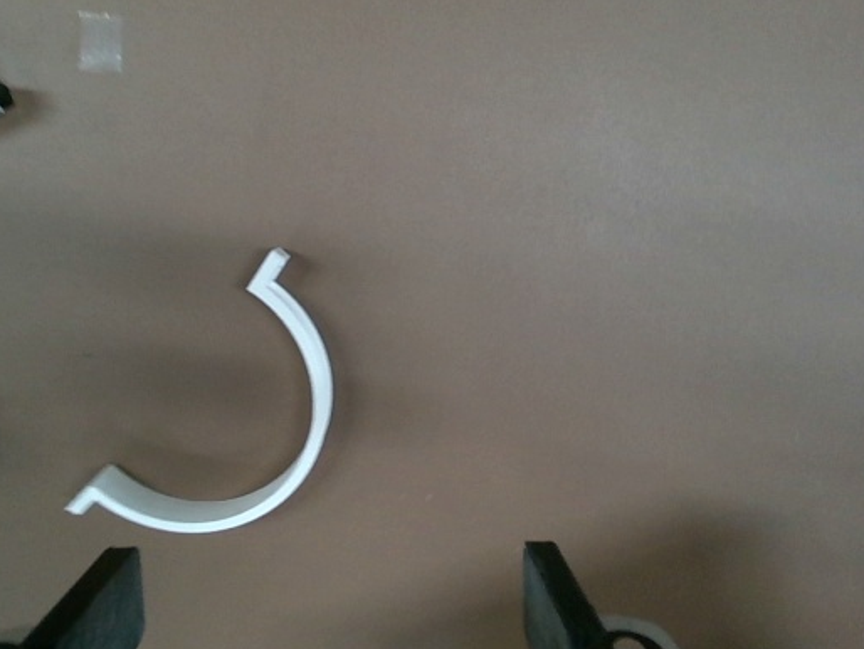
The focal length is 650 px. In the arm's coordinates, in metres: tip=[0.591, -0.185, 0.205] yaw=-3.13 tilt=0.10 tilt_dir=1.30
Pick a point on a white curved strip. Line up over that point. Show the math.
White curved strip: pixel (160, 511)
Spot straight below the gripper: (368, 356)
Offset right in the image: about -0.122 m
Offset up in the image: about -0.089 m
Image right, in the arm's axes = (cos(yaw), sin(yaw)) = (cos(-3.13), sin(-3.13)) = (-1.000, -0.012)
Image up, in the arm's axes = (-sin(yaw), cos(yaw)) = (0.012, -1.000)
Move = offset right * image right + offset up * image up = -0.122 * (-1.000, -0.012) + (-0.089) * (0.012, -1.000) = (0.121, 0.090) m
Target = tip + move = (0.591, -0.185) + (0.121, 0.090) = (0.712, -0.095) m
Length of the move = sqrt(0.121^2 + 0.090^2) = 0.151 m
Lined up before the move (within 0.02 m)? 0.151 >= 0.02, so no
